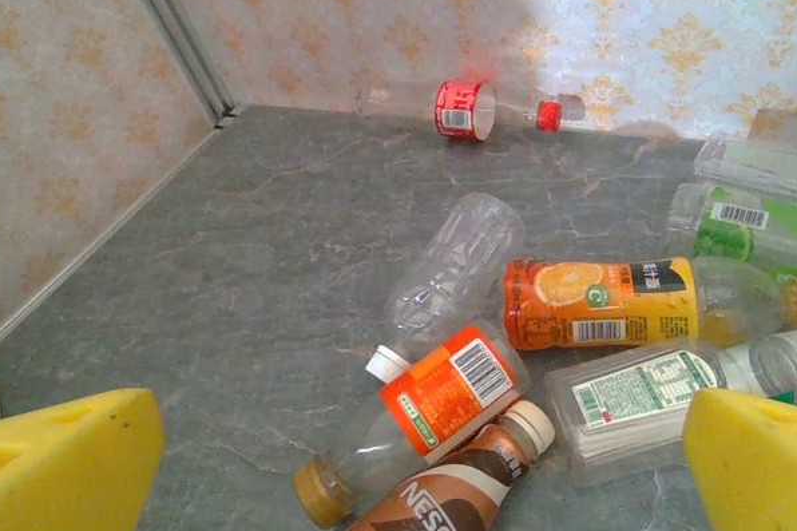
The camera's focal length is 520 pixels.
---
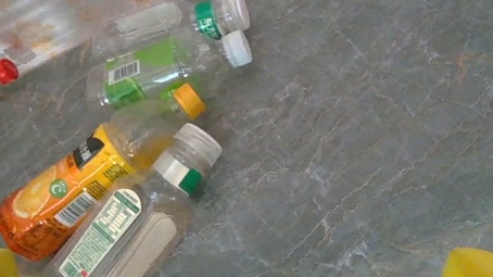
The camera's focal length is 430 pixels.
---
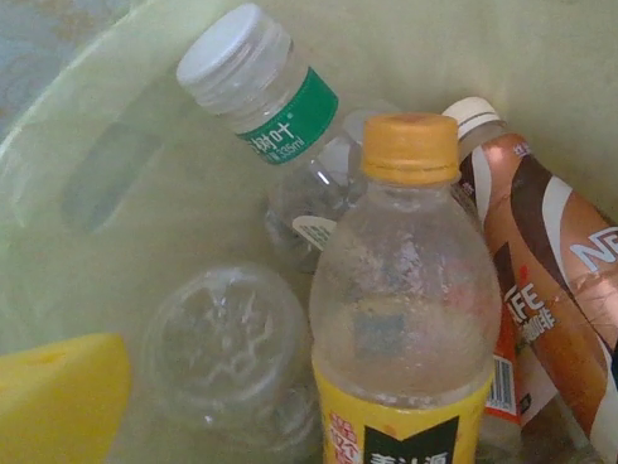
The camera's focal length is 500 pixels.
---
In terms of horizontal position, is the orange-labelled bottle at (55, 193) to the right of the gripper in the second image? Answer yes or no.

No.

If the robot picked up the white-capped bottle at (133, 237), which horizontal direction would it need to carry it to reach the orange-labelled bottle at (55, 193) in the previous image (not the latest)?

Left.

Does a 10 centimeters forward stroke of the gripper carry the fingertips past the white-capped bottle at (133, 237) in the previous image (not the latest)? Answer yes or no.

No.

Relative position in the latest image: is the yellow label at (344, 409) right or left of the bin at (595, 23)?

Left.

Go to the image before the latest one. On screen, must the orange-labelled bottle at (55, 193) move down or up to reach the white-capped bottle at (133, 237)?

Down.

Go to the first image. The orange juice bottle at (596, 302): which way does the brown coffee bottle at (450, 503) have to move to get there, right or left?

Right.

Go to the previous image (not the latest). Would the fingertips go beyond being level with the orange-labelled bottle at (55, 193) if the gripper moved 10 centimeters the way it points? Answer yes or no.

No.

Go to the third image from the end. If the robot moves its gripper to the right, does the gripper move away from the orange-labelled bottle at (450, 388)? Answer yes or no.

No.

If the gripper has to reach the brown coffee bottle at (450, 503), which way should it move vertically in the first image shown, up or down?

Down.

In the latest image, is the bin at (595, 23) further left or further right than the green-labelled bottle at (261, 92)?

Right.

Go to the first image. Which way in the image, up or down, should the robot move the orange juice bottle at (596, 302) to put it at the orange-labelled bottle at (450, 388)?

Down.

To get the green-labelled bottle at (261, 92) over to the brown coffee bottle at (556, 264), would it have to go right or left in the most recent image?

Right.

